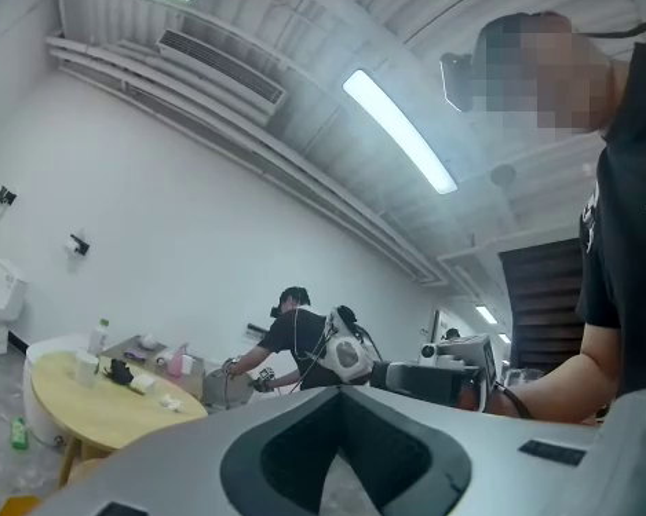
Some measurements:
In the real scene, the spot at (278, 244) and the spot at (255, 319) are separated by 0.8 meters, point to point.
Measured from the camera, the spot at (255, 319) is 1.8 meters away.
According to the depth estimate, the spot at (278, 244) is 2.1 meters from the camera.
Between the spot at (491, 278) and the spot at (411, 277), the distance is 1.2 meters.
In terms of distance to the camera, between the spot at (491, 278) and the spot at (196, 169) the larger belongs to the spot at (491, 278).
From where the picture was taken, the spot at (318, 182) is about 2.0 meters away.
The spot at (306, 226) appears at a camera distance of 2.3 meters.
